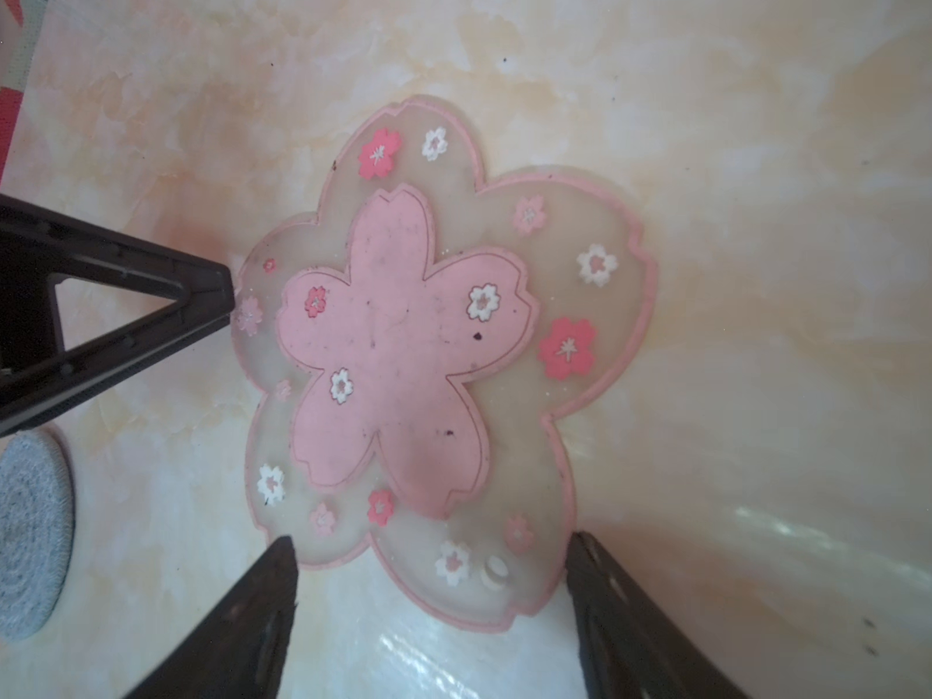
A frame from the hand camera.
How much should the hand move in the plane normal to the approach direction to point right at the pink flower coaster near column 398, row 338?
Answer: Left 0.009m and up 0.028m.
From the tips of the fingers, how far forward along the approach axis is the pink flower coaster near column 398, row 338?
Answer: 0.054m.
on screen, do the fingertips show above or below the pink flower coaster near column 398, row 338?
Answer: Below.
